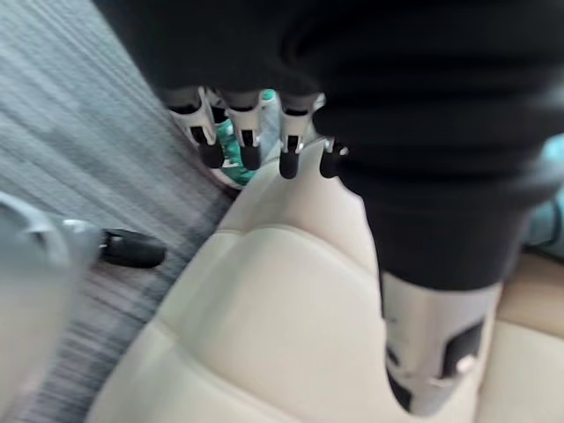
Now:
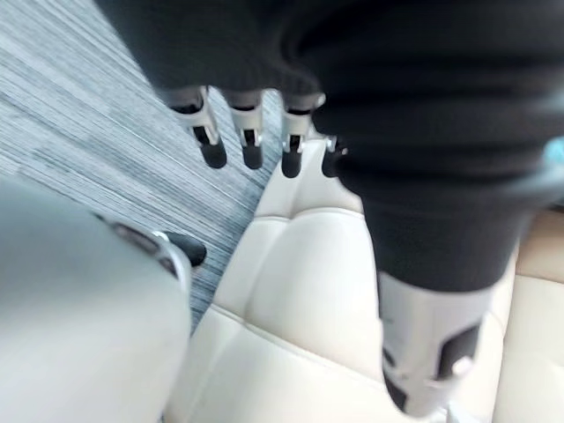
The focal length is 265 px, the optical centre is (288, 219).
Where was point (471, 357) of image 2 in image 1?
on the gripper
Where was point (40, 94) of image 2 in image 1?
[9, 85]
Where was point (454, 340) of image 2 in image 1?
on the gripper
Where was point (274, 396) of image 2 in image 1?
out of view
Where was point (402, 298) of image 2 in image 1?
on the gripper
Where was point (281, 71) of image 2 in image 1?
on the gripper
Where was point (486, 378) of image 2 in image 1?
out of view
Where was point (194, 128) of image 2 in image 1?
on the gripper
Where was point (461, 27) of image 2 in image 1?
on the gripper
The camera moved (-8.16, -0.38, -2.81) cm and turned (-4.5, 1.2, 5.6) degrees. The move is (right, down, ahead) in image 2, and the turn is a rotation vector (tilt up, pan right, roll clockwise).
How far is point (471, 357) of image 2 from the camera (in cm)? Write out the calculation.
In image 1: it moves with the camera, so can't triangulate
Estimated depth ≈ 7.4 cm
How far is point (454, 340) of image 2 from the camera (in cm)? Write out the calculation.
In image 1: it moves with the camera, so can't triangulate
Estimated depth ≈ 7.0 cm
